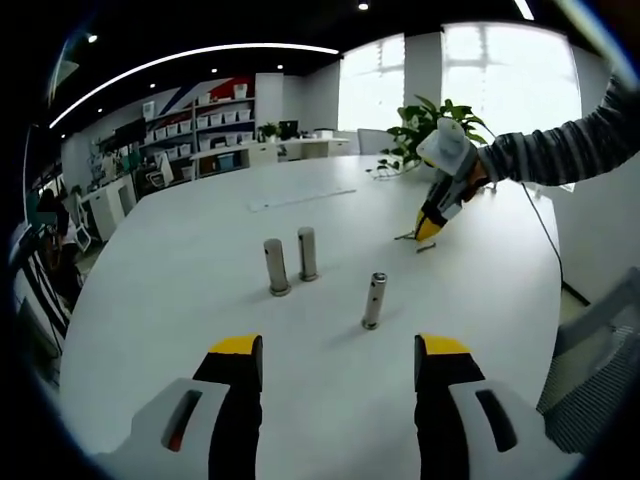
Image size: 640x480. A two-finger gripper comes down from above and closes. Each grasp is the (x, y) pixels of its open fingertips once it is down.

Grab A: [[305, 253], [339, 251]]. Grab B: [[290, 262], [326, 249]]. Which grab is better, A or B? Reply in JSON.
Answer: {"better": "B", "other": "finger_hits_object"}

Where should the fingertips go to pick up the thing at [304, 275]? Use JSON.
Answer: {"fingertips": [[289, 254], [323, 252]]}

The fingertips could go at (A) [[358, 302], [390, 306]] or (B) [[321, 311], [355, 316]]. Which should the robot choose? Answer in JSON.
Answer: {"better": "A", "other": "misses"}

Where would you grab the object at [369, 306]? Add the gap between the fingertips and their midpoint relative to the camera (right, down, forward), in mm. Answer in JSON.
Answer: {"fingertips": [[359, 305], [389, 300]], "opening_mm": 29, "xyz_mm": [38, 53, 185]}

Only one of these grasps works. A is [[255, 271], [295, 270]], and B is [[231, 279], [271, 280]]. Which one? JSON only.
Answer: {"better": "A", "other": "slips"}

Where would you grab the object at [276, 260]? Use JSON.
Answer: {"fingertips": [[258, 270], [294, 264]]}

